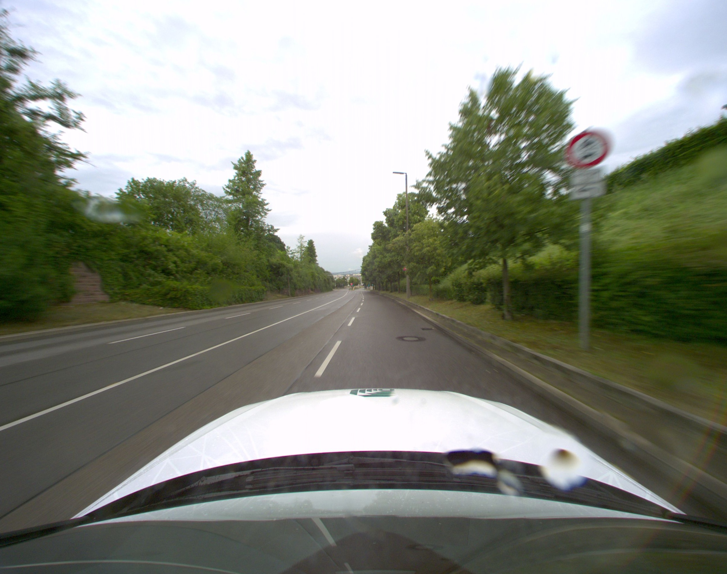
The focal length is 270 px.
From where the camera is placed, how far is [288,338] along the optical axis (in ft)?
26.5

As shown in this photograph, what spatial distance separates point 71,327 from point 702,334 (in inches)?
643

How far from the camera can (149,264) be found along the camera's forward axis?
1680cm

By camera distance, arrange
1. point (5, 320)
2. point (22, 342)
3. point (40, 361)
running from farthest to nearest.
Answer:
point (5, 320)
point (22, 342)
point (40, 361)

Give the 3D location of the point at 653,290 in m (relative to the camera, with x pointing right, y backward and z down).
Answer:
(4.50, -4.29, 0.09)

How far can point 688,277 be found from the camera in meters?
3.72

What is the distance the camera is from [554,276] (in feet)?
22.1

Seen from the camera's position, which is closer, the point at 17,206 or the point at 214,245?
the point at 17,206

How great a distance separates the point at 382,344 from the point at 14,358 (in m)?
8.19

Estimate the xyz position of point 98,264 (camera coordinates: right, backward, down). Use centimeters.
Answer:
(-1381, -1392, -104)

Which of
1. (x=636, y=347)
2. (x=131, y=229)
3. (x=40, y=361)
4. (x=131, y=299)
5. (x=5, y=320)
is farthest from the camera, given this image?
(x=131, y=229)

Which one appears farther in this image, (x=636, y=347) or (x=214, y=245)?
(x=214, y=245)

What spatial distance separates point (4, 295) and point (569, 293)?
16.8 meters

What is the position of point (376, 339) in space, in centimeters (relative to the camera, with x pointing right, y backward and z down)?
(23, -785, 154)

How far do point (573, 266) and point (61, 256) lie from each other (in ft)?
63.2

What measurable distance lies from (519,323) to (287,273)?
36.0 meters

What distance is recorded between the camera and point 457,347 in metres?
6.73

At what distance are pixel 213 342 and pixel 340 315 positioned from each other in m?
7.48

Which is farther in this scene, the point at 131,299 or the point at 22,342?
the point at 131,299

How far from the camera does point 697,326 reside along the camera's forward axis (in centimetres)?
381

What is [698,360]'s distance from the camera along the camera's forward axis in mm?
3458

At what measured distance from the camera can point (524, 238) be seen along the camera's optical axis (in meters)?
7.02

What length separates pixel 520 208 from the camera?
5838 mm
